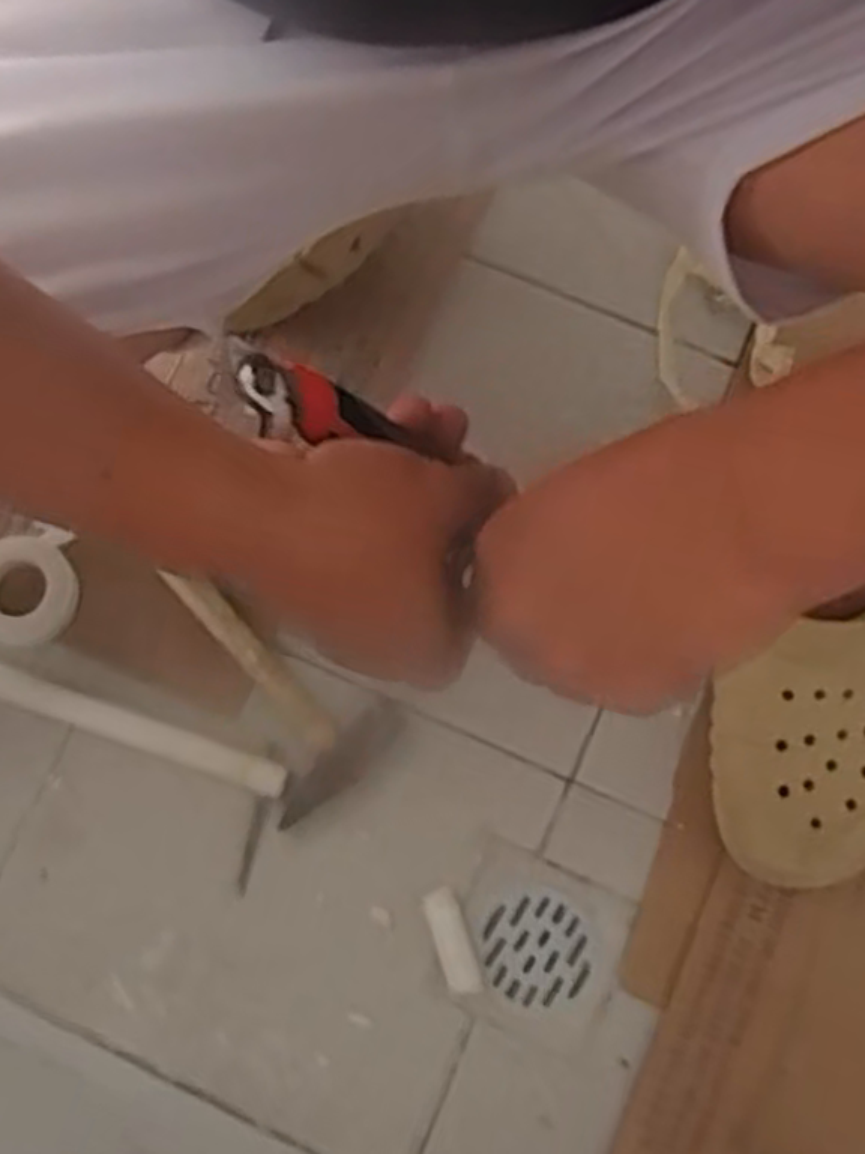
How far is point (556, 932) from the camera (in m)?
0.646
